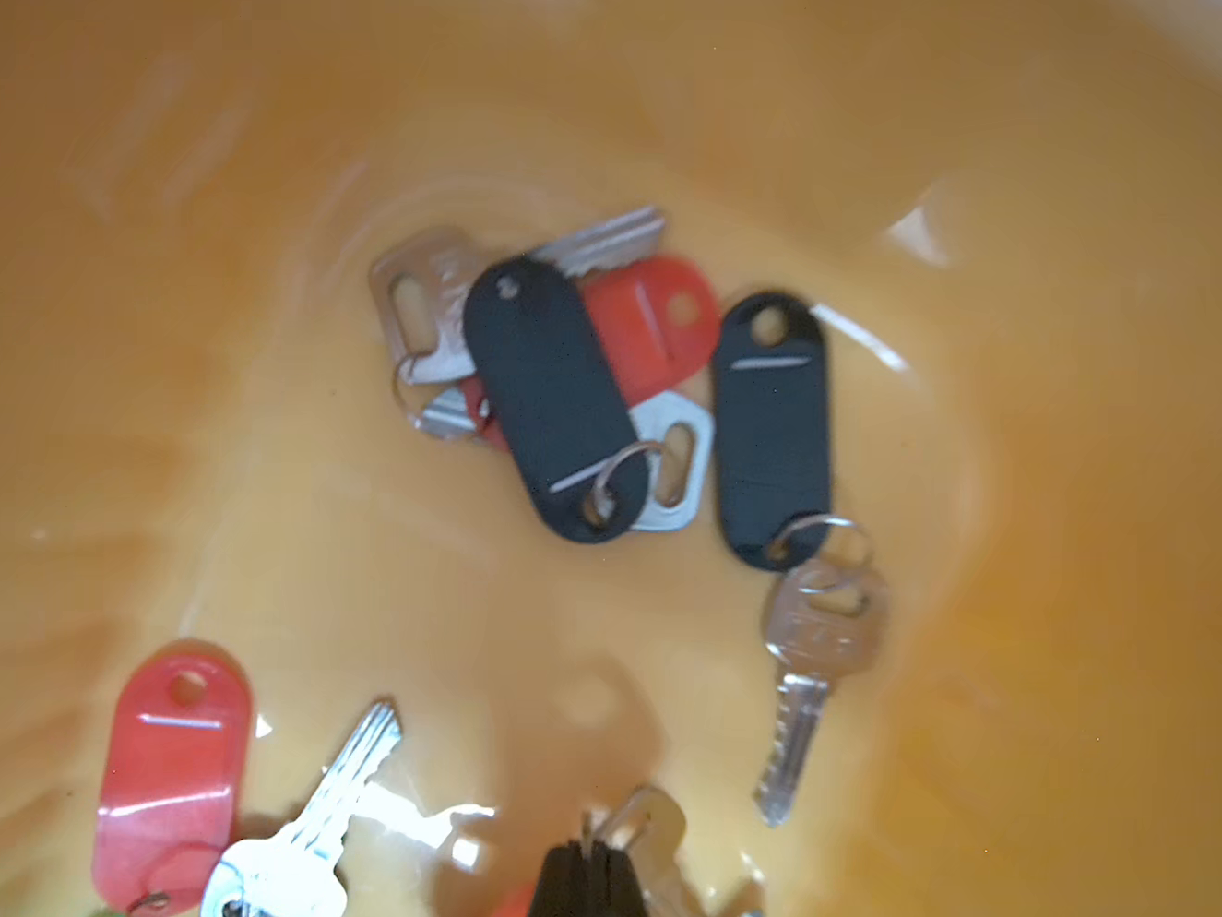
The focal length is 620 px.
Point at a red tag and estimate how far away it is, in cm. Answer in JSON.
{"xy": [180, 738], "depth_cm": 11.5}
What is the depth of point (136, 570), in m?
0.109
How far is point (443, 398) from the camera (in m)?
0.112
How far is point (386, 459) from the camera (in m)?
0.115
